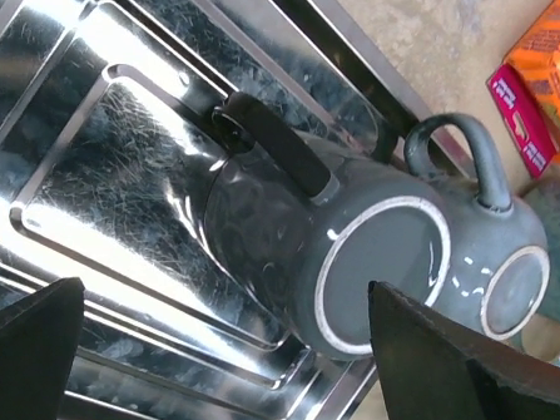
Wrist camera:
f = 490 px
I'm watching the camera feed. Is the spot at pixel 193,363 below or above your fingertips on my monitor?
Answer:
Below
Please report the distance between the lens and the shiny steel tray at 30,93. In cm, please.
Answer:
19.8 cm
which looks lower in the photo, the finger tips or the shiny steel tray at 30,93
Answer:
The finger tips
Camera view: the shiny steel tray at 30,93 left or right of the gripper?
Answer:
Left
